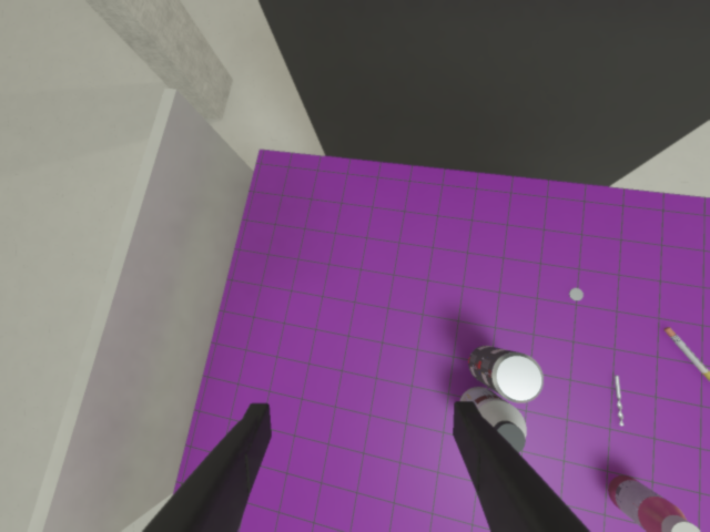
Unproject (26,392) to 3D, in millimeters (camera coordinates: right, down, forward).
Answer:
(-1389, 536, 1376)

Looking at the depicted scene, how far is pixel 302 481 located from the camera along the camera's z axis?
0.48 metres

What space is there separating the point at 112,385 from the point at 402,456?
421mm

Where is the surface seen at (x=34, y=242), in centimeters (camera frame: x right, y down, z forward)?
(-148.2, -11.0, 150.8)

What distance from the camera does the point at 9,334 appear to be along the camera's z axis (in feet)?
4.72

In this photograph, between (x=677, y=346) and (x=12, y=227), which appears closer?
(x=677, y=346)

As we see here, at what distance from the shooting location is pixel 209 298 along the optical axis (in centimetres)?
64.6

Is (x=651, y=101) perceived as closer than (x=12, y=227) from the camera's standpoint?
Yes

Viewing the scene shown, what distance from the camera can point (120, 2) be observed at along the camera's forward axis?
953 millimetres

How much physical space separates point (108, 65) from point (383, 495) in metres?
2.20

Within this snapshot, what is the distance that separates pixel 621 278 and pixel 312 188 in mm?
498

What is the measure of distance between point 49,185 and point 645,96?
2207mm

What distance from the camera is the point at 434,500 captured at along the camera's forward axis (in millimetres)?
457

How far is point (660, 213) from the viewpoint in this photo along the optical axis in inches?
19.14

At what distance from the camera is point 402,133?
0.83m

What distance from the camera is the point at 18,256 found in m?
1.51

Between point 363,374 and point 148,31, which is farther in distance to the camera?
point 148,31
